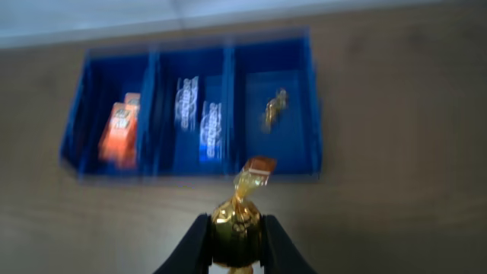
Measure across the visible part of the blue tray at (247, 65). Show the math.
Actual size: about 29.4 cm
Edges: (70, 111), (317, 100)
Size in pixels = sqrt((317 - 70)^2 + (111 - 100)^2) = 247 px
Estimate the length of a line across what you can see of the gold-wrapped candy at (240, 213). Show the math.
Actual size: about 1.6 cm
Edges: (216, 209), (260, 217)
Size in pixels = sqrt((260 - 216)^2 + (217 - 209)^2) = 45 px
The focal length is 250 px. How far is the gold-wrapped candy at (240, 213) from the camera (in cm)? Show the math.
Distance from the camera = focal length * actual size / size in pixels = 250 * 1.6 / 45 = 8.9 cm
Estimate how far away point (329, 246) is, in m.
0.288
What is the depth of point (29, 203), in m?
0.359
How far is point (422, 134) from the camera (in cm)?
32.2
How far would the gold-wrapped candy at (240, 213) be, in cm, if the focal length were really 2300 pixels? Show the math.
Distance from the camera = focal length * actual size / size in pixels = 2300 * 1.6 / 45 = 81.8 cm
